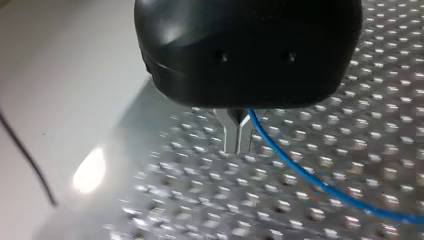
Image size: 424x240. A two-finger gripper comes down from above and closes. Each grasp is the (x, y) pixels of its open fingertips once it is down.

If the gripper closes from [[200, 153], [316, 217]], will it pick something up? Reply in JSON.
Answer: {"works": false, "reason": "misses"}

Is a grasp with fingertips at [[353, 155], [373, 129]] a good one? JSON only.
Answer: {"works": false, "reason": "misses"}

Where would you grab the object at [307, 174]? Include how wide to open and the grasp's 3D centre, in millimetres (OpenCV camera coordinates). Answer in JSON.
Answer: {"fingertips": [[296, 193], [318, 163]], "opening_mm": 28, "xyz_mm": [60, 32, 200]}

